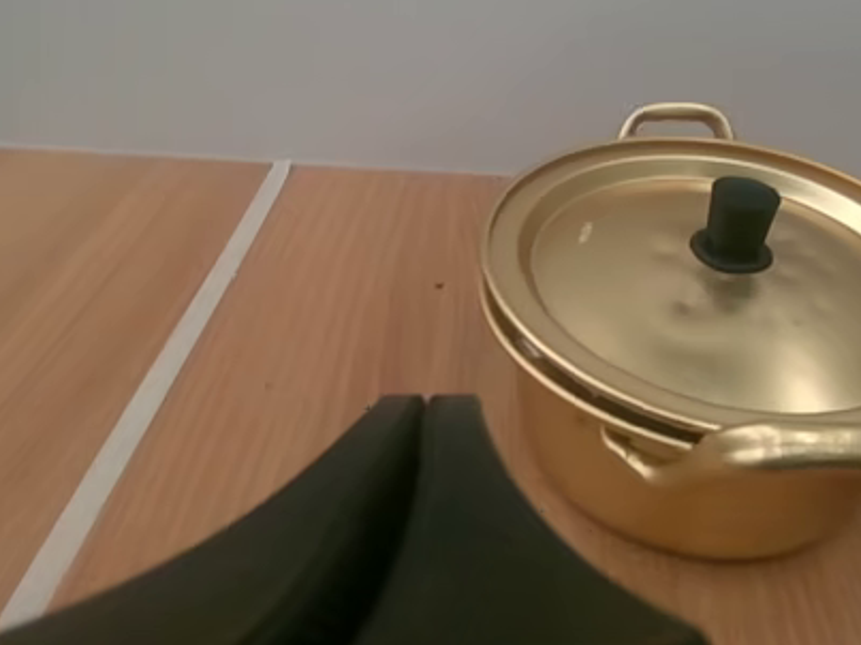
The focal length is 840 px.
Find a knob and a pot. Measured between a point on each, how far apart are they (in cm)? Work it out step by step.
Knob: pixel (731, 244), depth ≈ 27.4 cm
Pot: pixel (736, 329), depth ≈ 25.6 cm
Gap across the image ≈ 2.6 cm
Depth gap = 27.4 - 25.6 = 1.8 cm
Total distance = √(gap across the image² + depth gap²) = √(2.6² + 1.8²) = 3.2 cm
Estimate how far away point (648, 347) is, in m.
0.252
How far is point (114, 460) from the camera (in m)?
0.292
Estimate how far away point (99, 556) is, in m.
0.258
